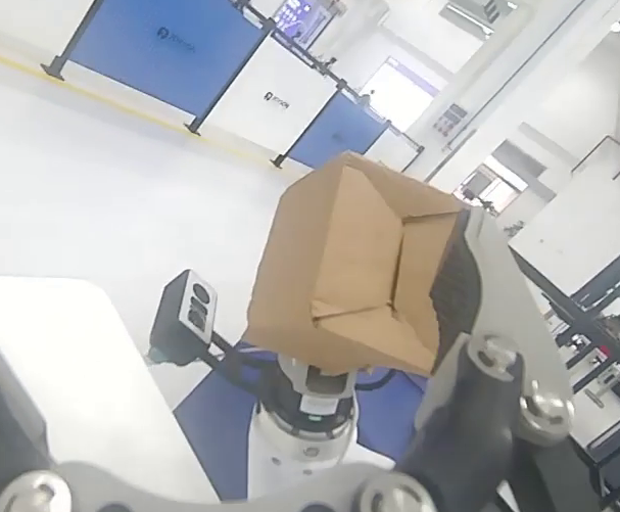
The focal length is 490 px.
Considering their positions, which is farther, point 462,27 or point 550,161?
point 550,161

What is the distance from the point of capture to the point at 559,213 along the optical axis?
773.8 cm

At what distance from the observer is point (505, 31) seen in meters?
6.161

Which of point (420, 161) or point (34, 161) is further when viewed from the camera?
point (420, 161)

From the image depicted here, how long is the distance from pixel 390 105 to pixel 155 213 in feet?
17.416

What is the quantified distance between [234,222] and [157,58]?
136.3cm

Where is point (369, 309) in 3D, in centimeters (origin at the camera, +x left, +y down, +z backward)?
(-2.4, 2.2, -21.6)

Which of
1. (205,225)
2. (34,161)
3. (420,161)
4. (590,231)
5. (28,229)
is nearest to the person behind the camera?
(28,229)

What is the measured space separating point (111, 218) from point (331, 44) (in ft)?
19.010

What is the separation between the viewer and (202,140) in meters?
4.183

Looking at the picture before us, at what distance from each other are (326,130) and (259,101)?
1.180m

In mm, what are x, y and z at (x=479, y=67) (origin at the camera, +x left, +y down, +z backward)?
(-2151, -2377, -6333)

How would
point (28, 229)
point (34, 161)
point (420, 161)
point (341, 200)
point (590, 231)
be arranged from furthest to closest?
point (590, 231) > point (420, 161) > point (34, 161) > point (28, 229) > point (341, 200)

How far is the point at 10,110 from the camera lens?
2.258m

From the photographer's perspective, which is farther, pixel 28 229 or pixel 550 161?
pixel 550 161

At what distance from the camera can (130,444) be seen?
0.597 metres

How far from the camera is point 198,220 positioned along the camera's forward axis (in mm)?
2952

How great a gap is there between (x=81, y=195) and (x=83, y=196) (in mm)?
12

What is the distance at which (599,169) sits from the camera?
301.84 inches

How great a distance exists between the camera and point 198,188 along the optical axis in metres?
3.313

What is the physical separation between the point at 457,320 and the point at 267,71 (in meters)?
4.367

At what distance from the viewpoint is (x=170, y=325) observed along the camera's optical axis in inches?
13.07

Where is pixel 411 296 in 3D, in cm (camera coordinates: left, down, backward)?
(-4.2, 1.7, -21.9)
